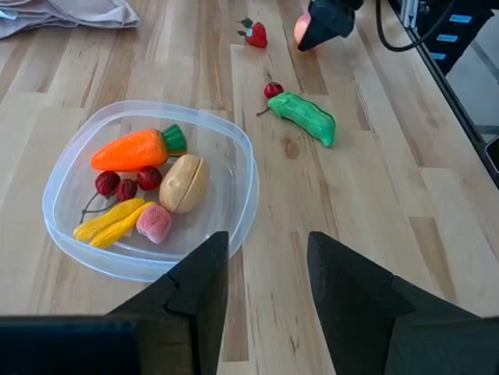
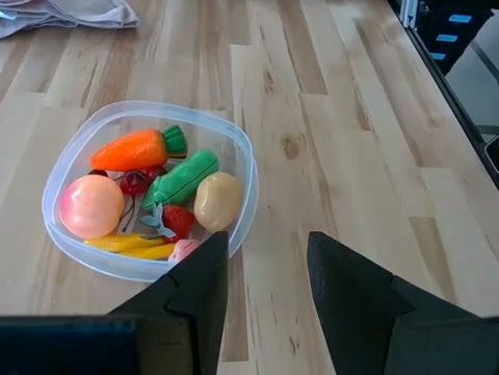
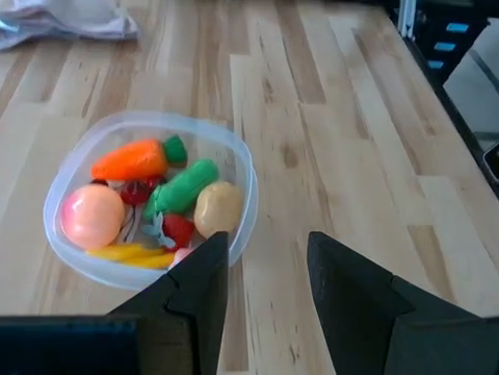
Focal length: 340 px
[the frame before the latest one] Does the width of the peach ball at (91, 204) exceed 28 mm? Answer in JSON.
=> {"answer": true}
